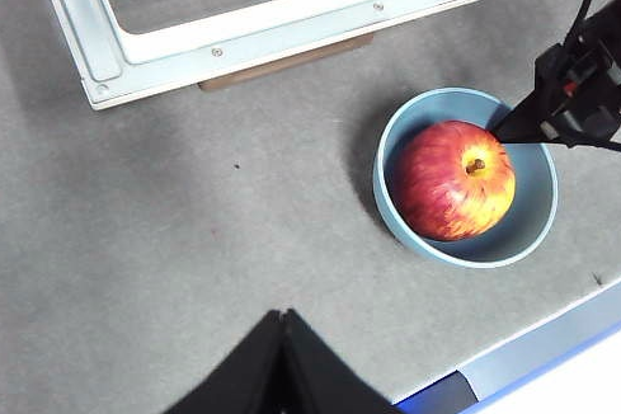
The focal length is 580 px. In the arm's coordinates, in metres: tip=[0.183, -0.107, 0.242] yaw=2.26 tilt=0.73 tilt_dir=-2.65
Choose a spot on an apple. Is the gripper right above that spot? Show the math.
Apple: at (454, 186)
Spot straight below the gripper: (218, 388)
Error right in the image ~ 0.134 m
Error up in the image ~ 0.112 m
Image right, in the arm's axes = (cos(yaw), sin(yaw)) = (cos(2.26), sin(2.26)) = (-0.636, 0.772)
Image up, in the arm's axes = (-sin(yaw), cos(yaw)) = (-0.772, -0.636)
Move = error right * image right + error up * image up = 0.134 * (-0.636, 0.772) + 0.112 * (-0.772, -0.636) = (-0.172, 0.032) m
Target = tip + move = (0.183, -0.107) + (-0.172, 0.032) = (0.011, -0.075) m
Length of the move = sqrt((-0.172)**2 + 0.032**2) = 0.175 m
Lined up (within 0.02 m)? 0.175 >= 0.02, so no
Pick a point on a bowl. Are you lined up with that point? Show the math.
Bowl: at (523, 226)
Spot straight below the gripper: (218, 388)
Error right in the image ~ 0.190 m
Error up in the image ~ 0.097 m
Image right, in the arm's axes = (cos(yaw), sin(yaw)) = (cos(2.26), sin(2.26)) = (-0.636, 0.772)
Image up, in the arm's axes = (-sin(yaw), cos(yaw)) = (-0.772, -0.636)
Move = error right * image right + error up * image up = 0.190 * (-0.636, 0.772) + 0.097 * (-0.772, -0.636) = (-0.196, 0.085) m
Target = tip + move = (0.183, -0.107) + (-0.196, 0.085) = (-0.013, -0.022) m
Length of the move = sqrt((-0.196)**2 + 0.085**2) = 0.214 m
Lined up (within 0.02 m)? 0.214 >= 0.02, so no
